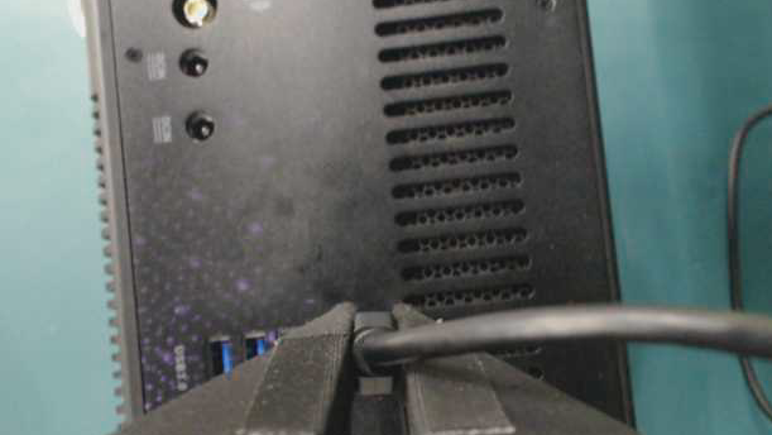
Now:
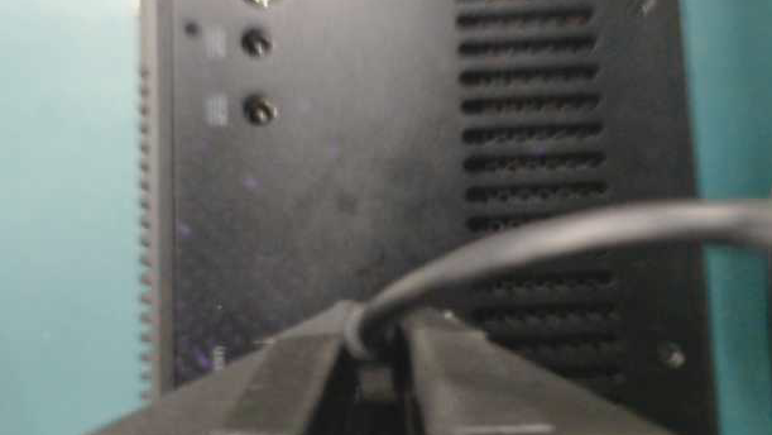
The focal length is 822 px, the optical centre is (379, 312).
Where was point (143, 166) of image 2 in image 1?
[101, 183]
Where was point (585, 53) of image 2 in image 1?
[497, 51]
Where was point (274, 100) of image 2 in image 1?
[214, 116]
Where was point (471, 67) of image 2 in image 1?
[392, 73]
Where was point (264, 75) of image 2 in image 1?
[203, 93]
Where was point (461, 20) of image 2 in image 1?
[380, 28]
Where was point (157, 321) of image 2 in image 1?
[122, 325]
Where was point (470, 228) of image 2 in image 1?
[399, 223]
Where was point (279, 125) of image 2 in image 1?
[220, 140]
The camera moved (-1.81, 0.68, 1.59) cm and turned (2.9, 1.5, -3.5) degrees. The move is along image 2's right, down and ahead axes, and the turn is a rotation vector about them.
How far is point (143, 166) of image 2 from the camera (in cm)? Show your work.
In image 1: (101, 183)
Lens distortion: small
Without the rotation = (101, 183) rotated by (-2.9, -1.5, 3.5) degrees = (86, 207)
Parallax in x = 86 − 143 = -57 px
Pixels from centre = 86 − 379 = -293 px
Depth = (focal length × move right − pixels from centre × move ahead) ÷ parallax = (822 × (-1.81) − (-293) × 1.59) ÷ (-57) = (-1487.82 − (-465.87)) ÷ (-57) = -1021.95 ÷ (-57) = 17.9 cm
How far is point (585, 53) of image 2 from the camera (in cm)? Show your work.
In image 1: (497, 51)
Lens distortion: small
Without the rotation = (497, 51) rotated by (-2.9, -1.5, 3.5) degrees = (488, 104)
Parallax in x = 488 − 585 = -97 px
Pixels from centre = 488 − 379 = 109 px
Depth = (focal length × move right − pixels from centre × move ahead) ÷ parallax = (822 × (-1.81) − 109 × 1.59) ÷ (-97) = (-1487.82 − 173.31) ÷ (-97) = -1661.13 ÷ (-97) = 17.1 cm
